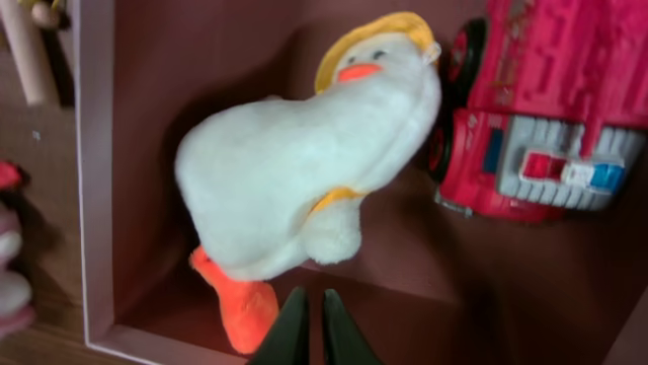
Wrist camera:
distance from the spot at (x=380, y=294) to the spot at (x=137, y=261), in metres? 0.131 metres
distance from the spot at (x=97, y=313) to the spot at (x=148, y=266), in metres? 0.031 metres
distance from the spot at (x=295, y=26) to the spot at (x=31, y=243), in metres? 0.234 metres
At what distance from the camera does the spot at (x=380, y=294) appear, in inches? 7.7 inches
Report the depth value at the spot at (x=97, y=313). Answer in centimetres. 12.7 centimetres
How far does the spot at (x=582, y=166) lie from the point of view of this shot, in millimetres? 99 millimetres
